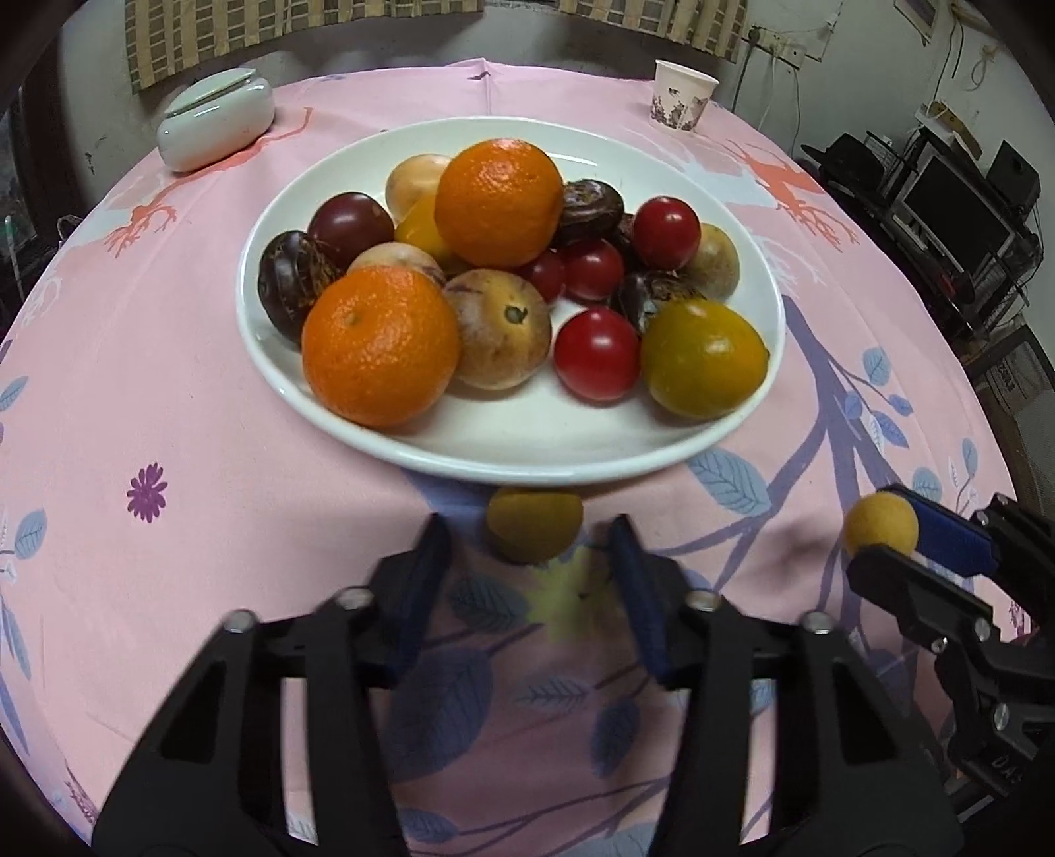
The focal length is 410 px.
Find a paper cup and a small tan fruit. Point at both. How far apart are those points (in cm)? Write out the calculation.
Paper cup: at (683, 90), depth ≈ 29.8 cm
Small tan fruit: at (503, 320), depth ≈ 12.3 cm
Difference in the image plane ≈ 35.9 cm
Depth difference = 29.8 - 12.3 = 17.5 cm
Total distance = √(difference in the image plane² + depth difference²) = √(35.9² + 17.5²) = 39.9 cm
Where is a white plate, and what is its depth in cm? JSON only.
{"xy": [529, 436], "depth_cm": 13.9}
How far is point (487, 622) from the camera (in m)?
0.112
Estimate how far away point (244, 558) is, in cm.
10.8
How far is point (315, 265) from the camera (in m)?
0.117
